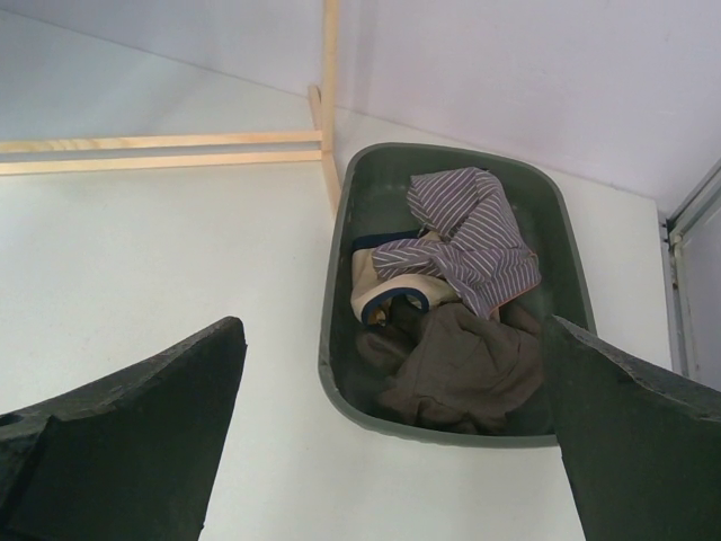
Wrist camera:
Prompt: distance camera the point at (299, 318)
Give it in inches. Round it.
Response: 19 in

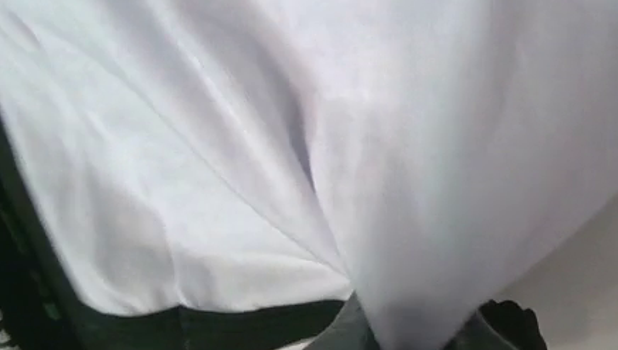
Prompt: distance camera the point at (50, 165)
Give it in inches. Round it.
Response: 7 in

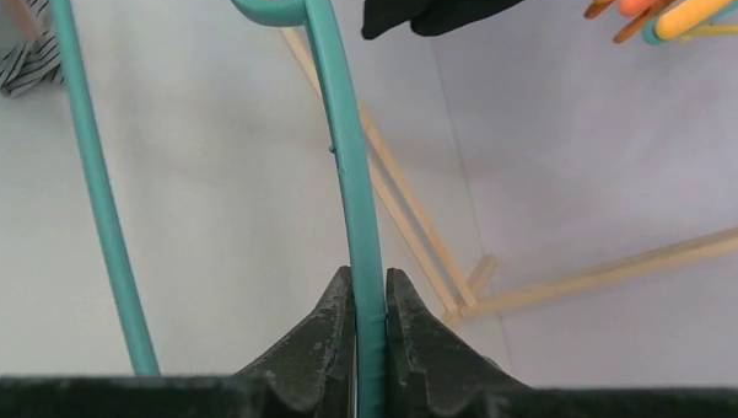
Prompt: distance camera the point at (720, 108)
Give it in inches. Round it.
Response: 24 in

